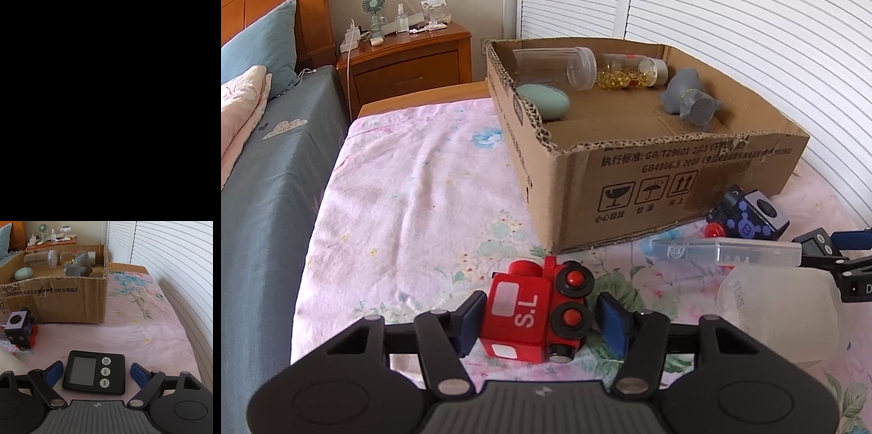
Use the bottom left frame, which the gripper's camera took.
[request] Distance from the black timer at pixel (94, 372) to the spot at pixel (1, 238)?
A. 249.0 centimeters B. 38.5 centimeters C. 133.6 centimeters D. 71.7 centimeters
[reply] C. 133.6 centimeters
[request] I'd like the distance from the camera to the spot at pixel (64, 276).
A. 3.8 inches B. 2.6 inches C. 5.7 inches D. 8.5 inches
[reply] C. 5.7 inches
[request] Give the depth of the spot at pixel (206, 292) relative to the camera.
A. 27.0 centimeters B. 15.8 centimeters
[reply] A. 27.0 centimeters
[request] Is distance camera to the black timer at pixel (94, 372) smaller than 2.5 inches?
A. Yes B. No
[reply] B. No
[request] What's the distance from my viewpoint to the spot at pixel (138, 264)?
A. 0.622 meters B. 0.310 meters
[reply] A. 0.622 meters
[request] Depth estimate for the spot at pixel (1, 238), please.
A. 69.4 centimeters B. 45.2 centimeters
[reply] A. 69.4 centimeters
